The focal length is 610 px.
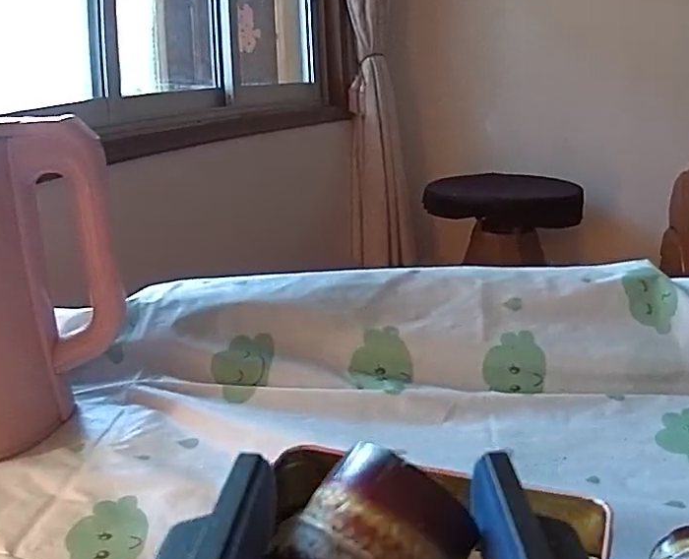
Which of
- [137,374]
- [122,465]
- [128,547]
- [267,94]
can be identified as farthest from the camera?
[267,94]

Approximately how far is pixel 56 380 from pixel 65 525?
5.13 inches

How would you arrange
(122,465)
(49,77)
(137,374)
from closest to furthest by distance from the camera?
(122,465) < (137,374) < (49,77)

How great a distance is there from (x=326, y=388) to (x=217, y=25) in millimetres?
1662

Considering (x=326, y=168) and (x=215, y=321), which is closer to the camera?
(x=215, y=321)

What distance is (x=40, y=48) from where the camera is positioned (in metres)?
1.212

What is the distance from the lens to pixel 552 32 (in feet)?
7.330

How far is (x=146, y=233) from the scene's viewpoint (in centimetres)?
144.6

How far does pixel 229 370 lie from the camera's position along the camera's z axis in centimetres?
41.0

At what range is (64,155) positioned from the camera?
0.343 m

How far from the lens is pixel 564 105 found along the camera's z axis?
2.301 metres

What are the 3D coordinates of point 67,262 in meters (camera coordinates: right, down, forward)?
(-0.614, -0.045, 1.236)

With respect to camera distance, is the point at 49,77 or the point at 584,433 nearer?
the point at 584,433

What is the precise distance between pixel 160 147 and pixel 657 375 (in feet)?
4.404

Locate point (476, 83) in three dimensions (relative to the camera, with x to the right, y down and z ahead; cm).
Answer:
(55.5, -84.3, 243.0)

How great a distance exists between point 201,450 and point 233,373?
7.3 cm

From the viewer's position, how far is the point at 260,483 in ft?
0.346

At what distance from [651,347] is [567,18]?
2.235m

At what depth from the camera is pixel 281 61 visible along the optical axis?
7.163ft

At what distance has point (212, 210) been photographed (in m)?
1.675

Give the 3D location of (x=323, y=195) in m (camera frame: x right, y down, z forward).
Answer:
(-0.080, -0.313, 2.226)

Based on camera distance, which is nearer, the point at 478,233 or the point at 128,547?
the point at 128,547

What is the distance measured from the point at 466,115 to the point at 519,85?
0.269m
